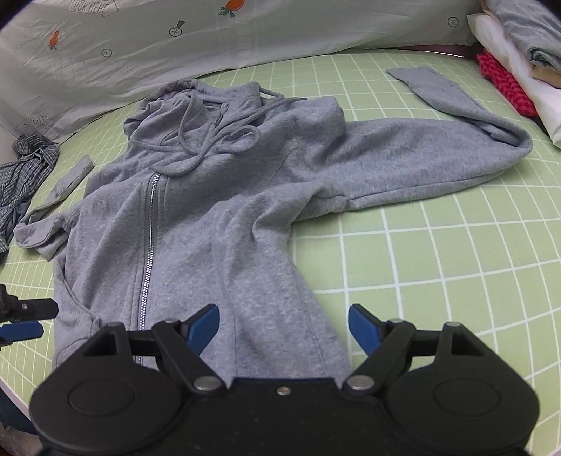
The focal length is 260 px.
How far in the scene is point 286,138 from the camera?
0.755 ft

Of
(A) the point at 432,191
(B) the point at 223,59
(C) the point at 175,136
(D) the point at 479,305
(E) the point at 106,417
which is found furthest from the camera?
(B) the point at 223,59

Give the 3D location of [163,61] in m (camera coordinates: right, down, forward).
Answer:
(-0.273, -0.403, 0.430)

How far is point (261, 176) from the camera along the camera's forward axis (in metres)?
0.235

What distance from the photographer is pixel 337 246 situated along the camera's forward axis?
0.668 feet

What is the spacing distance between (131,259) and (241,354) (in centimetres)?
15.0

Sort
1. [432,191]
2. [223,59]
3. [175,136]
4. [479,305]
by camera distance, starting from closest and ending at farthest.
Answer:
1. [479,305]
2. [432,191]
3. [175,136]
4. [223,59]

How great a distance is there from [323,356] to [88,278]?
22.7cm

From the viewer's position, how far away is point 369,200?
0.213 metres

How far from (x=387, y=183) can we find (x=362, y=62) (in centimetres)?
32.5

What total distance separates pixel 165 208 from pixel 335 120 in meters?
0.182

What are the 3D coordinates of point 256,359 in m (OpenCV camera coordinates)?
(-0.018, 0.073, 0.151)

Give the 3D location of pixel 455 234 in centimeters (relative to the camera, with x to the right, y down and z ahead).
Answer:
(14.4, -0.7, 18.8)

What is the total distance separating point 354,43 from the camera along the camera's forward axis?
0.389 metres

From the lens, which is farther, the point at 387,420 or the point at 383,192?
the point at 383,192

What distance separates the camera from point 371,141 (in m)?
0.239

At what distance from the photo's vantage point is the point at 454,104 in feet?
0.836

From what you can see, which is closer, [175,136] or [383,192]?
[383,192]

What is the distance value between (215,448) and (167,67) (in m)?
0.648

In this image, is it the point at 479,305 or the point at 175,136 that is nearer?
the point at 479,305

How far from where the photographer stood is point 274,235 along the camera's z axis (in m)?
0.189

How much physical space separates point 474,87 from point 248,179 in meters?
0.431

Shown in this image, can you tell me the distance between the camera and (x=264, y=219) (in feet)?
0.619
